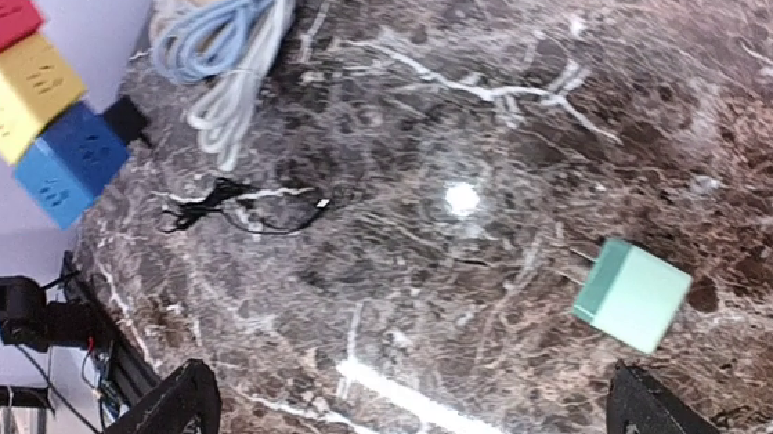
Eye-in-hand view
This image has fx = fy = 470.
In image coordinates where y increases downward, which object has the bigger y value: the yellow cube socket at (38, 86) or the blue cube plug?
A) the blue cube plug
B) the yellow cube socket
A
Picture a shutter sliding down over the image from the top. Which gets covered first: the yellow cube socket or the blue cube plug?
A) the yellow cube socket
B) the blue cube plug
A
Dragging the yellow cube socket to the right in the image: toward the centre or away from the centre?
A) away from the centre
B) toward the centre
B
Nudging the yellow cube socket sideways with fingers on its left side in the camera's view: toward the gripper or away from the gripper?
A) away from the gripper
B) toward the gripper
B
